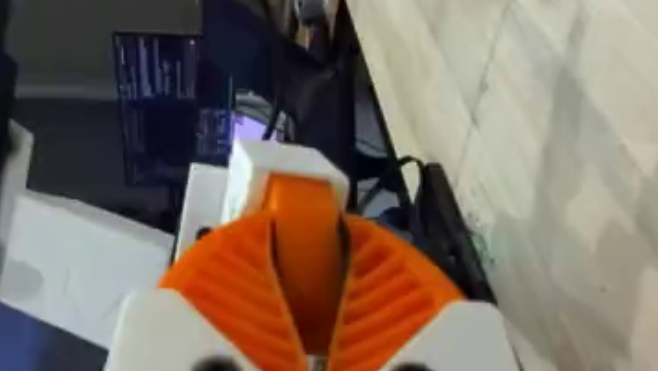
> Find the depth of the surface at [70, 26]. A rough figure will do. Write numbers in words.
two hundred sixty-six centimetres
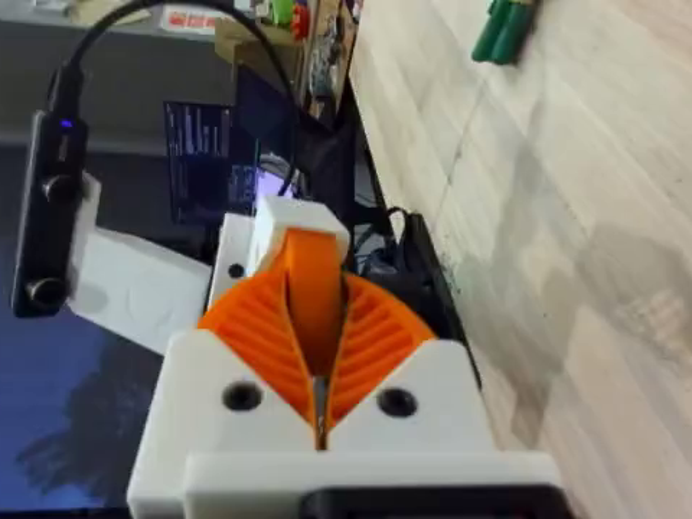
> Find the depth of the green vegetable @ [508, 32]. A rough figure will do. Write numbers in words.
thirty-five centimetres
